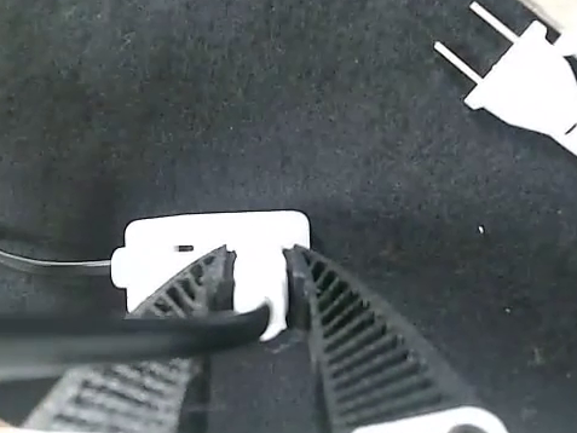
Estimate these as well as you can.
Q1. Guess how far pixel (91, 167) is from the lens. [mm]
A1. It's roughly 177 mm from the lens.

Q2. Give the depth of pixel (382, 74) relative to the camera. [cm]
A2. I'd say 14.7 cm.

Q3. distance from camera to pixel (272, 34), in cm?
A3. Somewhere near 15.6 cm.

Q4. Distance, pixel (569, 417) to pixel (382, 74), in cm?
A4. Somewhere around 9.9 cm.

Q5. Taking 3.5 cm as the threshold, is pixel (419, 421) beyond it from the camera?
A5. yep

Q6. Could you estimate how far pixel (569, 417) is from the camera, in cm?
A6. That's 13.7 cm.

